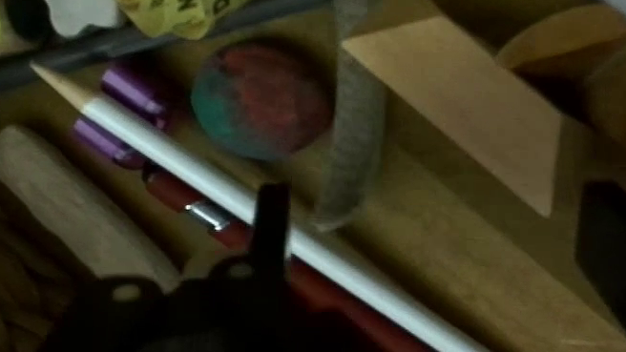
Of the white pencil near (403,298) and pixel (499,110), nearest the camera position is pixel (499,110).
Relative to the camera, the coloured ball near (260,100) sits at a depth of 17.7 cm.
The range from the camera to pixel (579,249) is 16.8 cm.
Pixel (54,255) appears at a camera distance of 21.7 cm.
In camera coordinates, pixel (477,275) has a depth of 19.5 cm.
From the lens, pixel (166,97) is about 18.2 cm away.
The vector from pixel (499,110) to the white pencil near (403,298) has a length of 6.2 cm.
